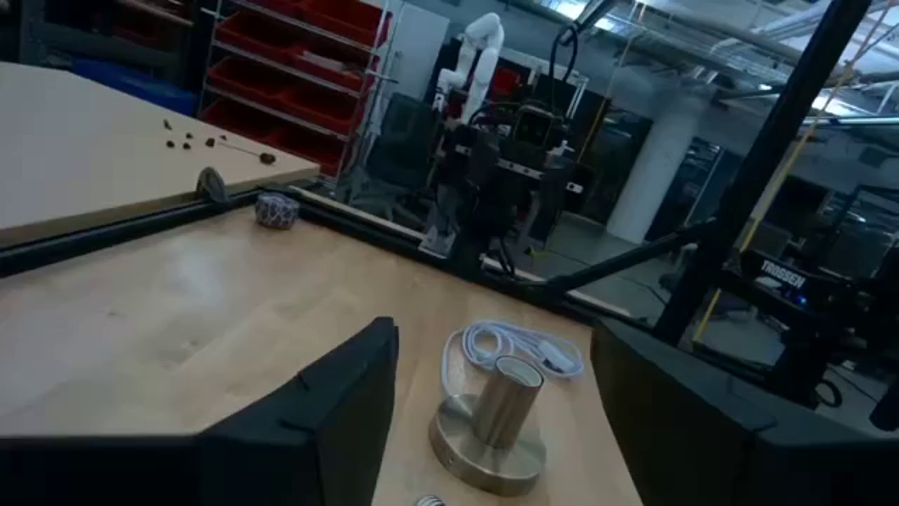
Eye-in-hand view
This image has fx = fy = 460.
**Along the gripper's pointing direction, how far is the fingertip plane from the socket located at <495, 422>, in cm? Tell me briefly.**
About 19 centimeters along the axis.

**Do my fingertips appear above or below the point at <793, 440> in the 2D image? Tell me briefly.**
In the 2D image, the fingertips are above the point at <793, 440>.

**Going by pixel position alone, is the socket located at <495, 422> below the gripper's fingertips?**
Yes.

